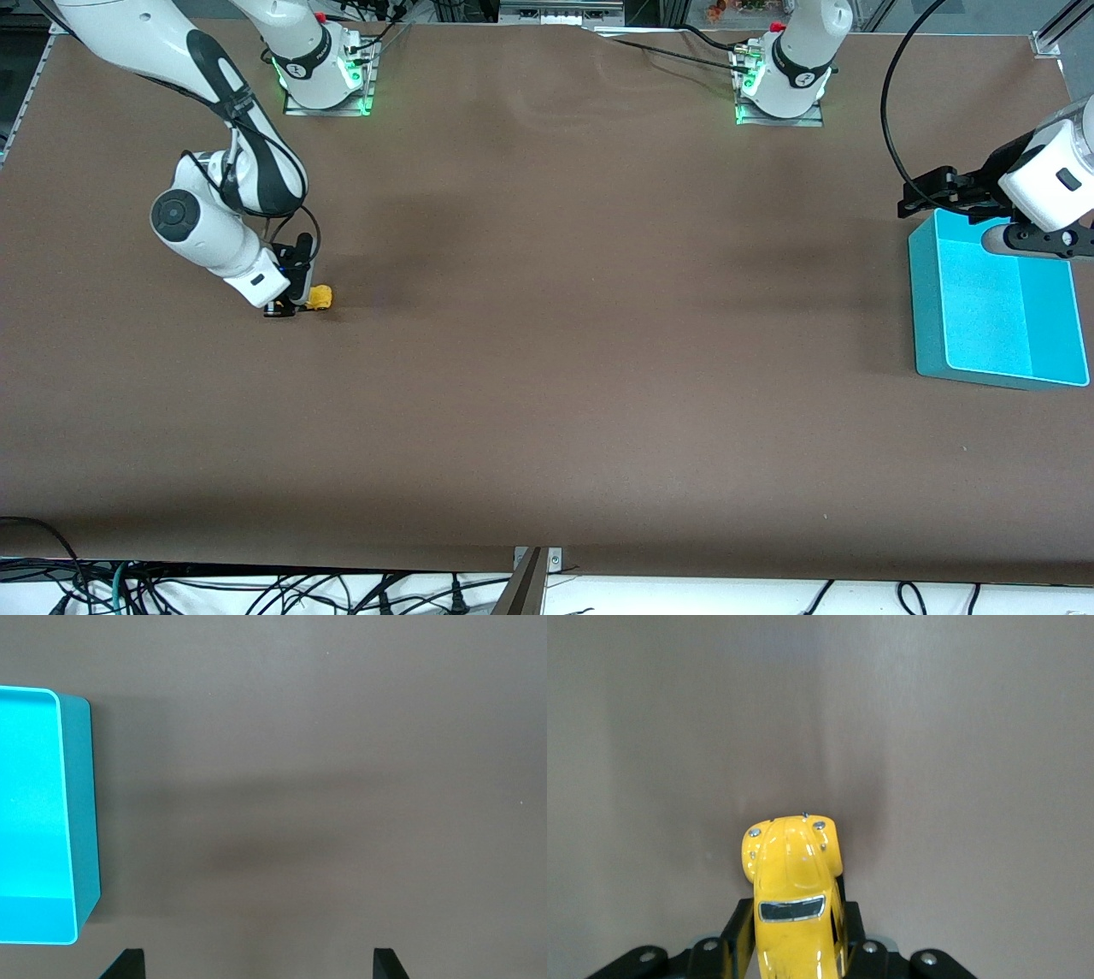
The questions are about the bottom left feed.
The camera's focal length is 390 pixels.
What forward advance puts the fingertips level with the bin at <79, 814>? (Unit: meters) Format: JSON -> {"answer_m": 0.322}
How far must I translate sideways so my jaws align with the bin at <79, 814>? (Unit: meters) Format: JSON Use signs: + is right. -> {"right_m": -0.248}
